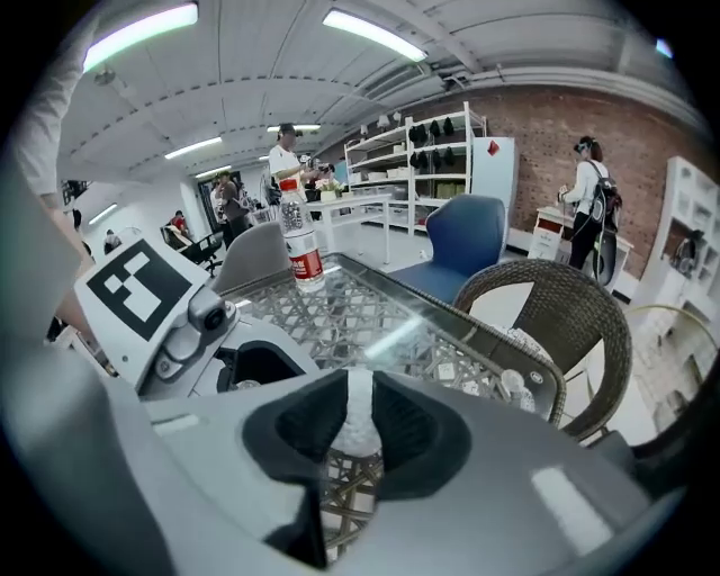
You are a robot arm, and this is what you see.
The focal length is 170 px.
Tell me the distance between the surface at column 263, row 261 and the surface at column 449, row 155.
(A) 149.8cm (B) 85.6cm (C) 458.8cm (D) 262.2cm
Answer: (D) 262.2cm
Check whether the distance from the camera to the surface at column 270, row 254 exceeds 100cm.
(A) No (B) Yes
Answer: (A) No
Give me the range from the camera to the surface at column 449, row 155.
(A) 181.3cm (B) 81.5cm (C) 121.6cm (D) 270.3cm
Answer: (A) 181.3cm
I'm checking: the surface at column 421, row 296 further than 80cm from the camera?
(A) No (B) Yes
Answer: (A) No
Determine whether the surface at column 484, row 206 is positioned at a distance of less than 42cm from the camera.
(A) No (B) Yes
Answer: (A) No
